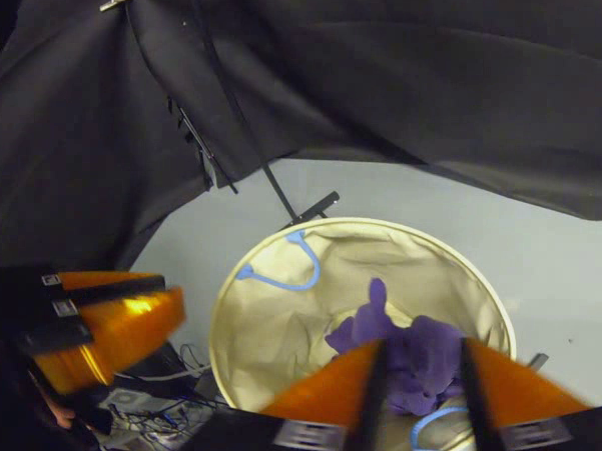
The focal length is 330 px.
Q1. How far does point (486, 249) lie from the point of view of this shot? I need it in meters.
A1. 0.760 meters.

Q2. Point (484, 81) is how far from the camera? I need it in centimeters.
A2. 53.7 centimeters.

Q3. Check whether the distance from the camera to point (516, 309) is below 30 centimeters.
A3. No.

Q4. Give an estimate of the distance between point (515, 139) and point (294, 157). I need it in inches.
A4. 28.9 inches.

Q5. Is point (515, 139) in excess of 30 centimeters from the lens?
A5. Yes.

